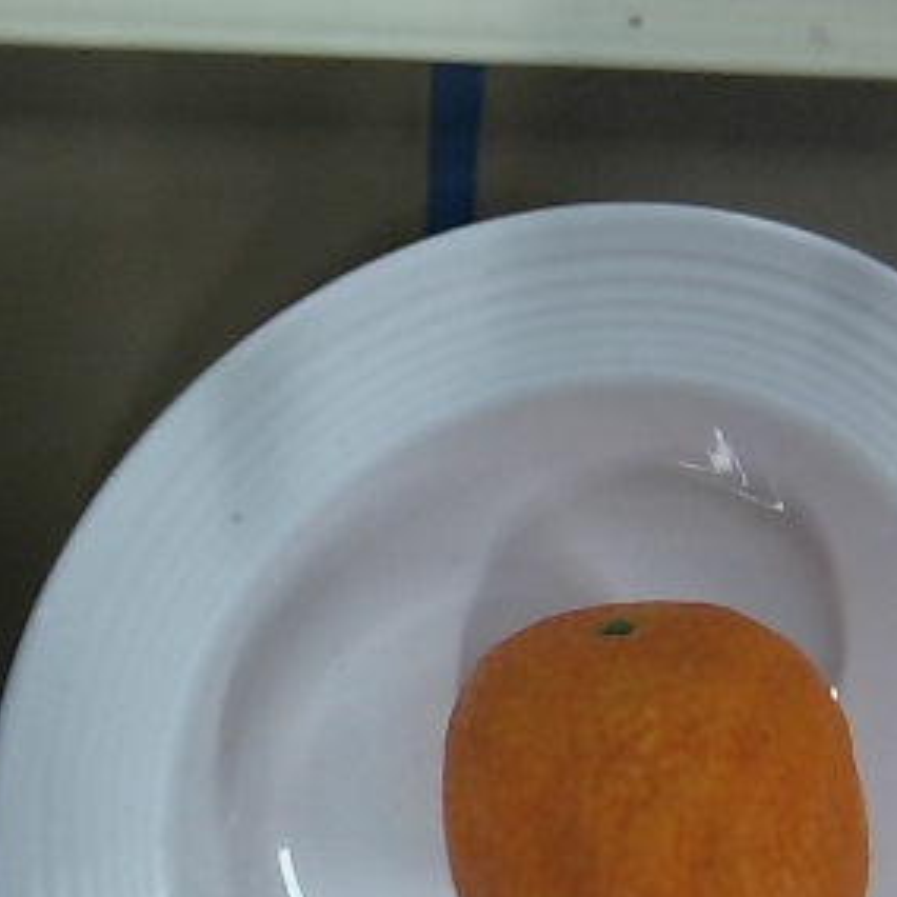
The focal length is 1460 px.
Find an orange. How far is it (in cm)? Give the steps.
Location: (652, 772)
Opposite edges: (446, 819), (863, 819)
Apparent span = 863 - 446 = 417 px
Actual span ≈ 7.6 cm
Distance from the camera = focal length * actual span / apparent span = 1460 * 7.6 / 417 = 26.6 cm
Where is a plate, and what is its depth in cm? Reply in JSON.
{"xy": [538, 415], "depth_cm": 28.4}
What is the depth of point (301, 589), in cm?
28.0
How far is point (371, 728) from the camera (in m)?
0.303
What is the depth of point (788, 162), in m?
0.309
